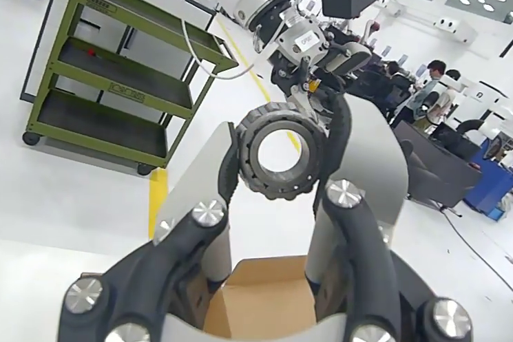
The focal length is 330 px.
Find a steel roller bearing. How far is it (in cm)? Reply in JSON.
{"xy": [271, 118], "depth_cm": 12.1}
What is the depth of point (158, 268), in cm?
7.3
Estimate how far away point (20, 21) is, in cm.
222.9
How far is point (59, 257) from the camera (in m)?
0.511
